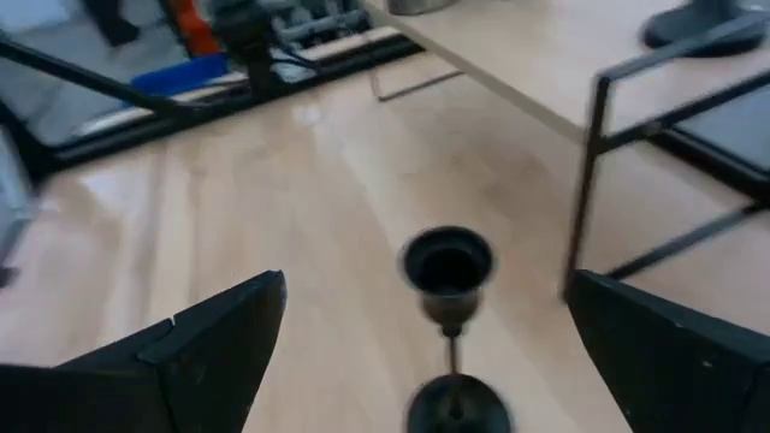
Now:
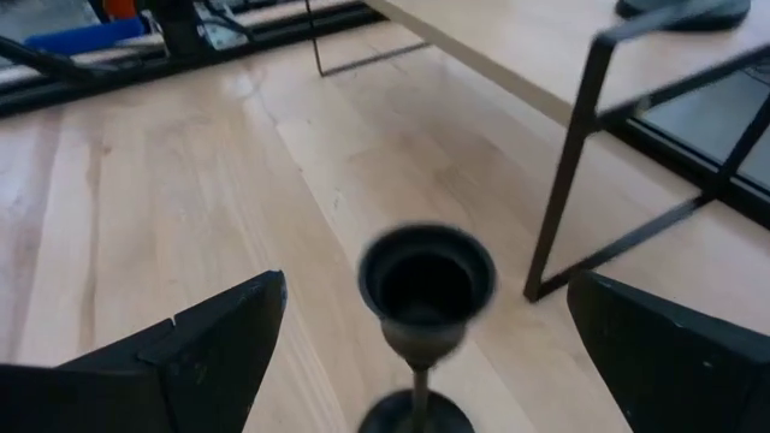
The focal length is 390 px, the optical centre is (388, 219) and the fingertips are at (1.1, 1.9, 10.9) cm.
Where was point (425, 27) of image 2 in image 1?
[455, 58]
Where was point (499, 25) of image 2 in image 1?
[526, 57]
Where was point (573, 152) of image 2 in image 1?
[588, 168]
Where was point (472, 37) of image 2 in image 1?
[499, 68]
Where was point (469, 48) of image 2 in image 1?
[494, 77]
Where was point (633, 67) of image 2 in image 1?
[646, 93]
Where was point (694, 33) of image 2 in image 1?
[712, 57]
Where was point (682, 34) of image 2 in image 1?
[700, 58]
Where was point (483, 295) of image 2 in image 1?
[485, 276]
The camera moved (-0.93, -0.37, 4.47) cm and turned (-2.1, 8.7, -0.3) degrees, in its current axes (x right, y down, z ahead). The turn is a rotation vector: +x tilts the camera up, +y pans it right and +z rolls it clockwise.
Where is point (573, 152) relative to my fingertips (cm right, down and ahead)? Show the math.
Same point in image 1: (588, 168)
Lens distortion: small
Corrected for the turn = (588, 168) rotated by (2.1, -8.7, 0.3) degrees = (519, 158)
Disparity in x = 519 − 573 = -54 px
Pixels from centre = 519 − 388 = 131 px
Depth = (focal length × move right − pixels from centre × move ahead) ÷ disparity = (390 × (-0.93) − 131 × 4.47) ÷ (-54) = (-362.7 − 585.57) ÷ (-54) = -948.27 ÷ (-54) = 17.6 cm
Right of the camera = (x − centre x) × depth ÷ focal length = (573 − 388) × 17.6 ÷ 390 = 8.3 cm
Down from the camera = (y − centre y) × depth ÷ focal length = (152 − 219) × 17.6 ÷ 390 = -3.0 cm
From the fingertips = (right, down, depth) − fingertips = (8.3, -3.0, 17.6) − (1.1, 1.9, 10.9) = (7.2, -4.9, 6.7) cm
Between the fingers? no
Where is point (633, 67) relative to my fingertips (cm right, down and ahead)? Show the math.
Same point in image 1: (646, 93)
Lens distortion: small
Corrected for the turn = (646, 93) rotated by (2.1, -8.7, 0.3) degrees = (571, 89)
Disparity in x = 571 − 633 = -62 px
Pixels from centre = 571 − 388 = 183 px
Depth = (focal length × move right − pixels from centre × move ahead) ÷ disparity = (390 × (-0.93) − 183 × 4.47) ÷ (-62) = (-362.7 − 818.01) ÷ (-62) = -1180.71 ÷ (-62) = 19.0 cm
Right of the camera ≈ 12.1 cm
Down from the camera ≈ -7.5 cm
From the fingertips = (right, down, depth) − fingertips = (12.1, -7.5, 19.0) − (1.1, 1.9, 10.9) = (11.0, -9.4, 8.1) cm
Between the fingers? no
